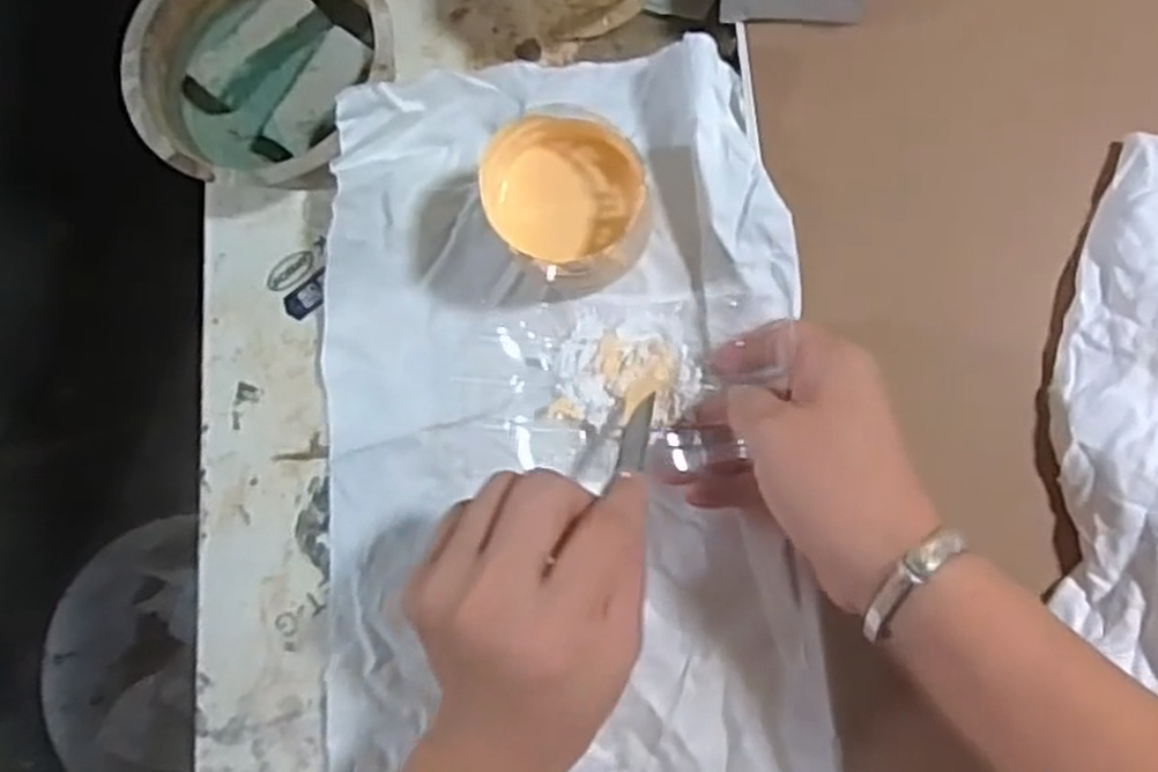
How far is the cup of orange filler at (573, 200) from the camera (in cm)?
40.3
